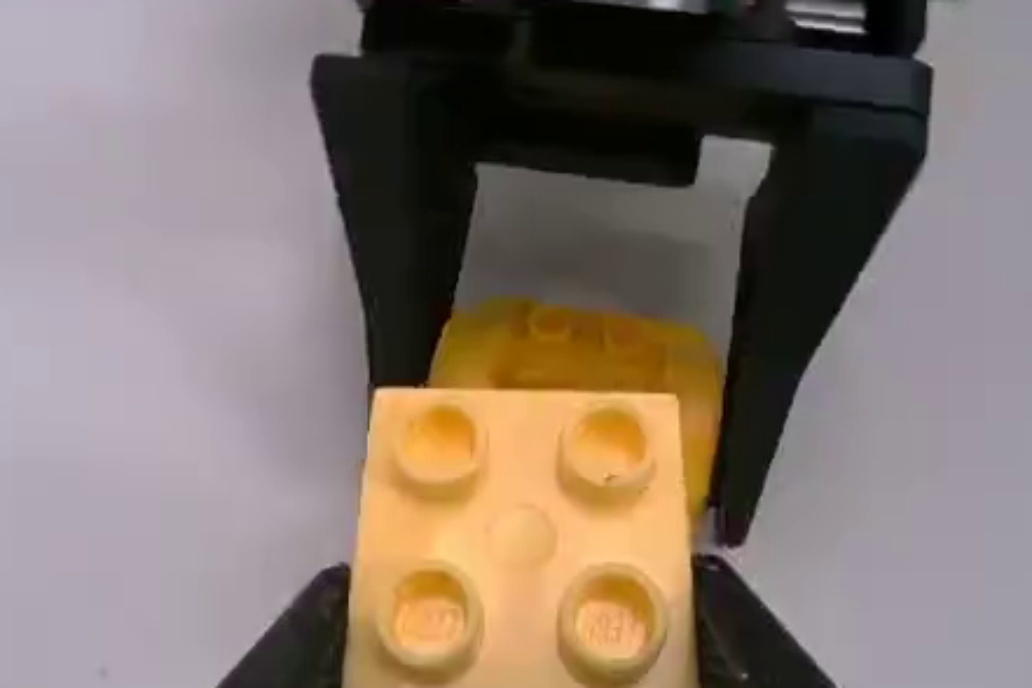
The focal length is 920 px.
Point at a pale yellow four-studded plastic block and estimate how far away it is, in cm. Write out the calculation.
Location: (523, 518)
Edges: (349, 609), (691, 609)
Size in pixels = 691 - 349 = 342 px
Physical size: about 3.1 cm
Distance = focal length * physical size / size in pixels = 920 * 3.1 / 342 = 8.3 cm
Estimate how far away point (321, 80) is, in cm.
15.6
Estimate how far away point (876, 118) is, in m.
0.14
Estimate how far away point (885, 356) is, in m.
0.22
